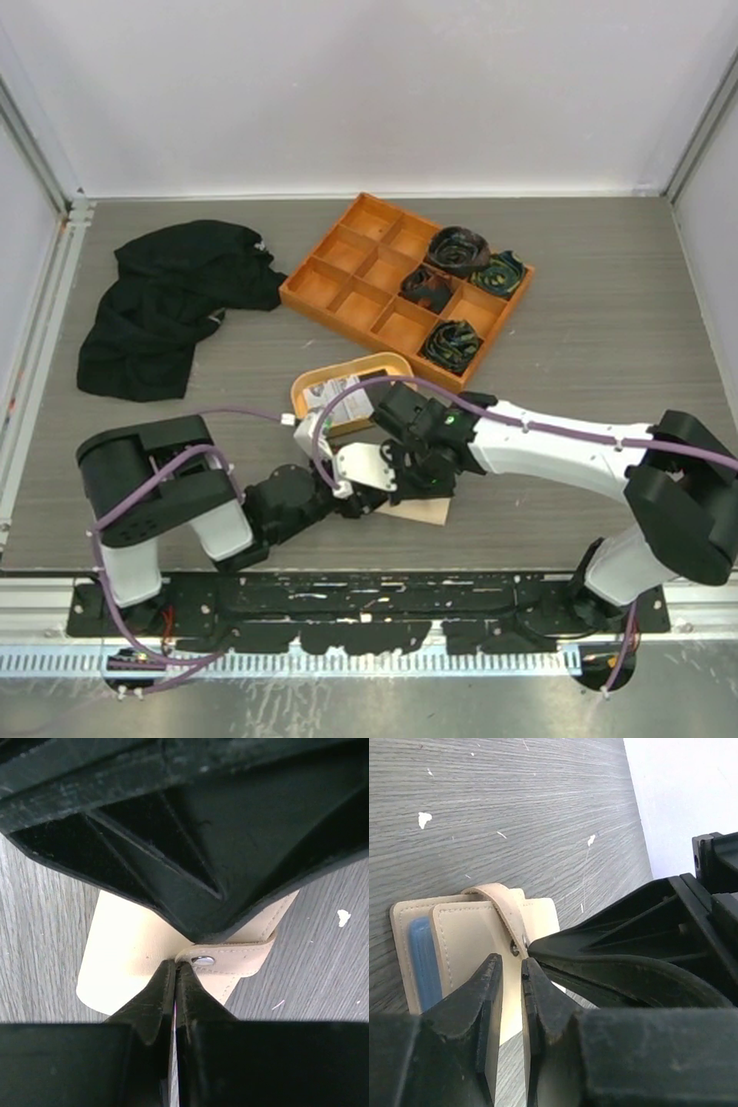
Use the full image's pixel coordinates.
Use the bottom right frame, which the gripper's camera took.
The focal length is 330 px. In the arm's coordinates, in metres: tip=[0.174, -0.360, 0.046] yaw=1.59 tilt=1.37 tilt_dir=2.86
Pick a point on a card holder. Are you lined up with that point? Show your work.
Card holder: pixel (459, 937)
Spot straight below the gripper: (510, 964)
Error right in the picture ≈ -0.023 m
Error up in the picture ≈ 0.007 m
Picture right, in the arm's axes = (cos(yaw), sin(yaw)) = (cos(1.59), sin(1.59)) = (-0.019, 1.000)
Picture up, in the arm's axes = (-sin(yaw), cos(yaw)) = (-1.000, -0.019)
Move = error right × picture right + error up × picture up = -0.023 × (-0.019, 1.000) + 0.007 × (-1.000, -0.019) = (-0.007, -0.023) m
Goal = tip + move = (0.174, -0.360) + (-0.007, -0.023) = (0.167, -0.383) m
Distance to move = √((-0.007)² + (-0.023)²) = 0.024 m
Lined up (within 0.02 m)? 0.024 ≥ 0.02, so no
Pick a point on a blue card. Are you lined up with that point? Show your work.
Blue card: pixel (423, 961)
Spot straight below the gripper: (510, 964)
Error right in the picture ≈ -0.030 m
Error up in the picture ≈ -0.001 m
Picture right, in the arm's axes = (cos(yaw), sin(yaw)) = (cos(1.59), sin(1.59)) = (-0.019, 1.000)
Picture up, in the arm's axes = (-sin(yaw), cos(yaw)) = (-1.000, -0.019)
Move = error right × picture right + error up × picture up = -0.030 × (-0.019, 1.000) + (-0.001) × (-1.000, -0.019) = (0.002, -0.030) m
Goal = tip + move = (0.174, -0.360) + (0.002, -0.030) = (0.176, -0.390) m
Distance to move = √(0.002² + (-0.030)²) = 0.030 m
Lined up (within 0.02 m)? 0.030 ≥ 0.02, so no
